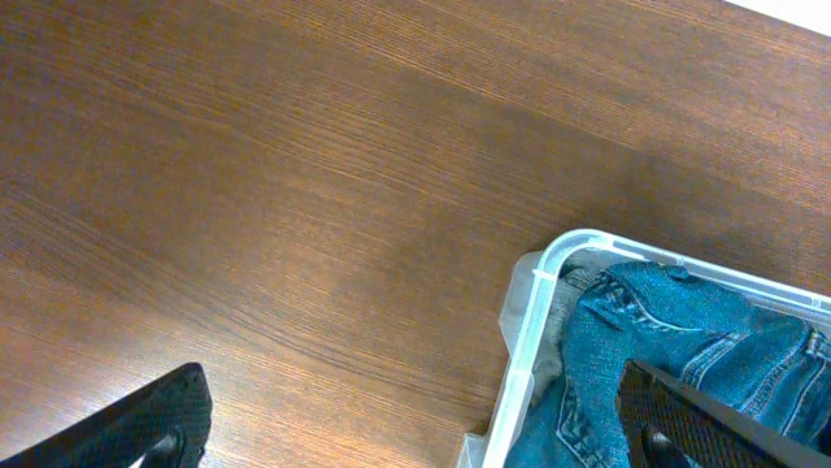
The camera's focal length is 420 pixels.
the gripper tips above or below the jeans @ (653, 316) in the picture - below
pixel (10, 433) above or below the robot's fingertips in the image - below
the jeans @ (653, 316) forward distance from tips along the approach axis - 12.4 cm
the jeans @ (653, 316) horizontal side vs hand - right
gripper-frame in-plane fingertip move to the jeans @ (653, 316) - right 13.6 cm / down 7.5 cm
